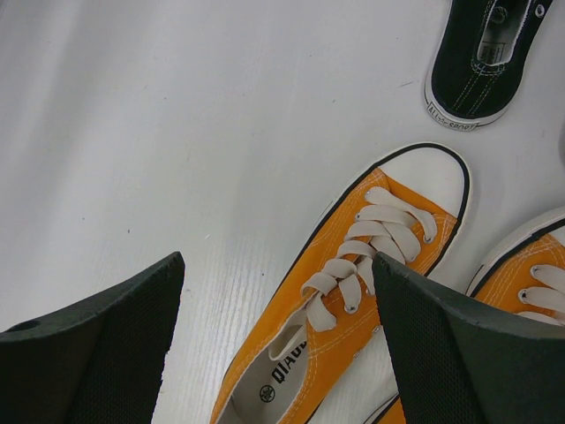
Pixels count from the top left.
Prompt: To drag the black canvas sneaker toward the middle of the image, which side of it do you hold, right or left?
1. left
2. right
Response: 1

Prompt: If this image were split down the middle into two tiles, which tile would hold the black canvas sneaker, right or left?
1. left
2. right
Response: 2

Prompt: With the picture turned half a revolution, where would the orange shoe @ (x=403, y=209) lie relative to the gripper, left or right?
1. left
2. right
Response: 1

